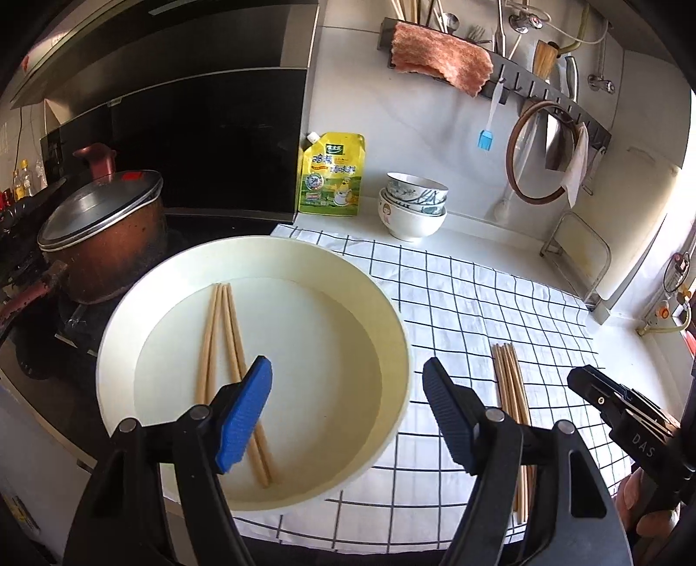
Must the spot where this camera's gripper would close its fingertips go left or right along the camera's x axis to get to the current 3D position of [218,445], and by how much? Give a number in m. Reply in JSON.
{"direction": "left", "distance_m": 0.037}

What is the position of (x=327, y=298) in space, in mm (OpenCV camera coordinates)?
(-25, 7, 325)

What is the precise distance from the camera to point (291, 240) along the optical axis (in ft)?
1.008

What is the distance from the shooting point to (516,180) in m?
0.485

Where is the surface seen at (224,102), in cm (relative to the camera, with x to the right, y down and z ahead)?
(-21.6, -33.2, 34.4)

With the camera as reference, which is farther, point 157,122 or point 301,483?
point 157,122

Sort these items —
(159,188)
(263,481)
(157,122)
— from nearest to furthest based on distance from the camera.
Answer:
(263,481) → (159,188) → (157,122)

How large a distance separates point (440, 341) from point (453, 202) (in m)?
0.371

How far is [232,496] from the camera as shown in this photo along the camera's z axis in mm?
149

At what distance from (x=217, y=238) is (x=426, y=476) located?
0.472 m

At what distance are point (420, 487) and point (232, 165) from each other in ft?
1.836

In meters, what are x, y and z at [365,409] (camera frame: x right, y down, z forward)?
(0.017, 0.108, 0.230)

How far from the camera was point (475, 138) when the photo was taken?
17.62 inches

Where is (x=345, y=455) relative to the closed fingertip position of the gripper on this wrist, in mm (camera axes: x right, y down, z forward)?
(-1, 103, 65)

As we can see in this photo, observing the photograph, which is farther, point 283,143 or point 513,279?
point 513,279

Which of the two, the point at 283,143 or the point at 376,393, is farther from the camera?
the point at 283,143

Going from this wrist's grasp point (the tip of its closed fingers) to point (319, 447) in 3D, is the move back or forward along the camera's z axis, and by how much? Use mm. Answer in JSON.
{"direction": "forward", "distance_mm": 68}

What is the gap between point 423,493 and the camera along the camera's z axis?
0.190 meters

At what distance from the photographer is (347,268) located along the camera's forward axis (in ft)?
0.961

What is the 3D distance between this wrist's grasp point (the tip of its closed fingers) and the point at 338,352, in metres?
0.146

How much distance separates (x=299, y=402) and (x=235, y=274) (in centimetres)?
18.3

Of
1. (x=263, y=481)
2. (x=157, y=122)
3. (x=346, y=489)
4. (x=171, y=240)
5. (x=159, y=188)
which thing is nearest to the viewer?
(x=263, y=481)

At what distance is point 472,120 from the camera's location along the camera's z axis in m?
0.423

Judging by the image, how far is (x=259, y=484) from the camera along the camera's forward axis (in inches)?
6.40

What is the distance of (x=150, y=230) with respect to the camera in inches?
9.40

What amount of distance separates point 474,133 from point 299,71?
36.6 cm

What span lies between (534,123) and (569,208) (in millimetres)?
247
